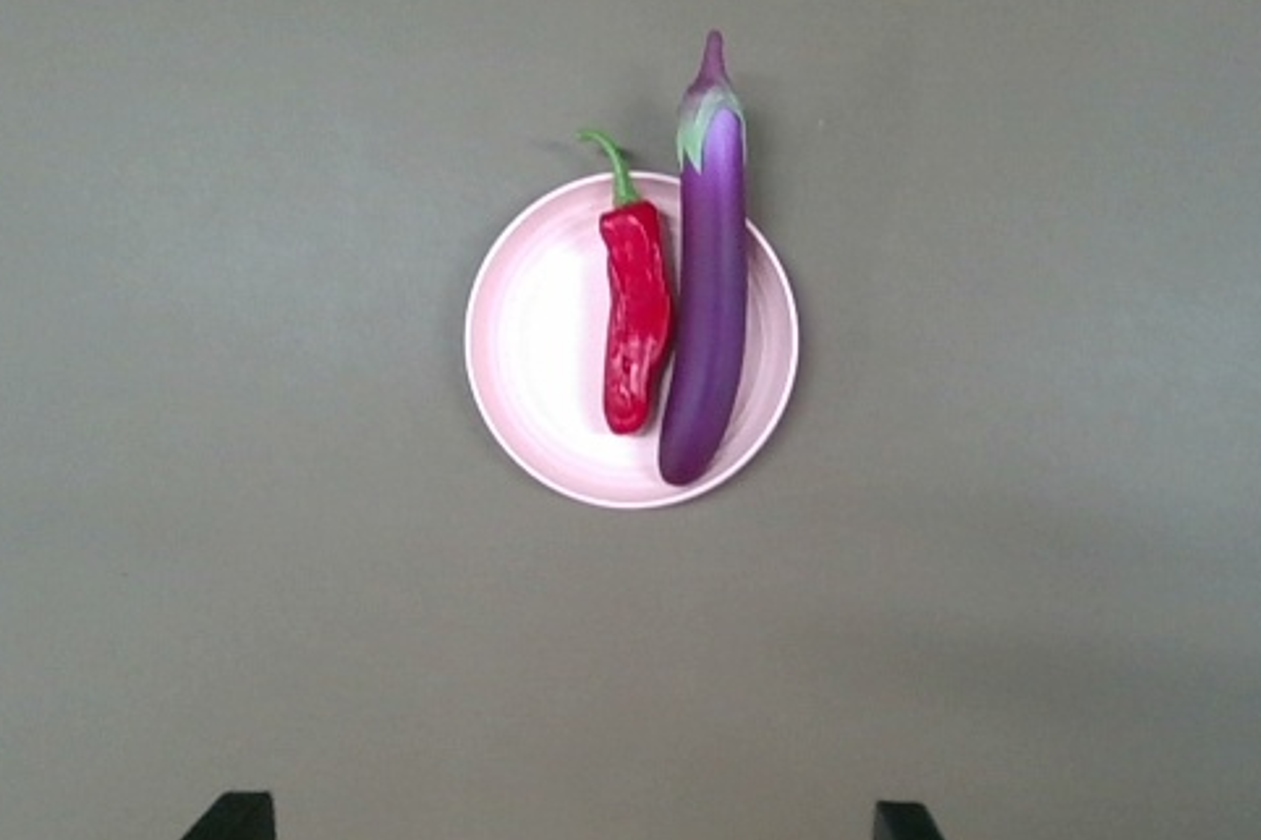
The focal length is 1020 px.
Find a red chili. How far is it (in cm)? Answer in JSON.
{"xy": [639, 320], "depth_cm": 58.6}
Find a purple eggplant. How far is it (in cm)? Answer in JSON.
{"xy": [710, 119], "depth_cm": 53.8}
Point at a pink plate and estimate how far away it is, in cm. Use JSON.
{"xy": [540, 289], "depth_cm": 62.2}
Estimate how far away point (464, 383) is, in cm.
63.8
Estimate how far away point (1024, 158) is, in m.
0.603
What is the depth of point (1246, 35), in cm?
58.8
